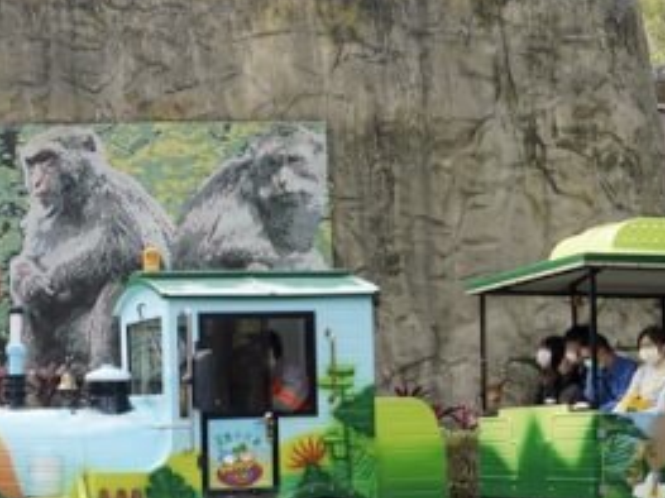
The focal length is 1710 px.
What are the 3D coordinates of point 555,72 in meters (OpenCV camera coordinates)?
(2.55, -2.05, 20.30)

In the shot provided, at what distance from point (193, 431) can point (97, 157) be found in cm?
724

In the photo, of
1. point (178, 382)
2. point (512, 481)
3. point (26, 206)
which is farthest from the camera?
point (26, 206)

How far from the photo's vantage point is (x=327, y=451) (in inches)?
458

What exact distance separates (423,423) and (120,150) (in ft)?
23.3

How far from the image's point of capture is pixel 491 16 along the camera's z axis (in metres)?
20.1

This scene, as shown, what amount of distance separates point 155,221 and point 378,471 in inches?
274

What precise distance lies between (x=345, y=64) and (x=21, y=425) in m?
9.11

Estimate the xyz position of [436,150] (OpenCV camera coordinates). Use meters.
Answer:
(1.15, -1.11, 19.53)

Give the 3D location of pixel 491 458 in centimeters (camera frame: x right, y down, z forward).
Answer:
(126, 169, 1399)

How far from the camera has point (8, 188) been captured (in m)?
17.7

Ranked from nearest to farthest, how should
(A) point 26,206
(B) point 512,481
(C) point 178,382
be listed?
(C) point 178,382 < (B) point 512,481 < (A) point 26,206

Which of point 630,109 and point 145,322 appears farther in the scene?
point 630,109

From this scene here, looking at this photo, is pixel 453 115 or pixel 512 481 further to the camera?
pixel 453 115

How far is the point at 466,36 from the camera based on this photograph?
19999 millimetres

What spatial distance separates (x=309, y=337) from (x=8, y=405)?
6.91ft

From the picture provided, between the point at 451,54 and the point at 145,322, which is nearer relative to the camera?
the point at 145,322

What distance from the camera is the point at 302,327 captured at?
11709 millimetres

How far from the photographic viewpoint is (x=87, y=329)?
17814 mm

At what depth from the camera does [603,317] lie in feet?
65.3

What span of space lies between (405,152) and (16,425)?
9007 mm

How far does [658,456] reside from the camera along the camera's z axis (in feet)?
41.5

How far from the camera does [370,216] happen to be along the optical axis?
19.1m
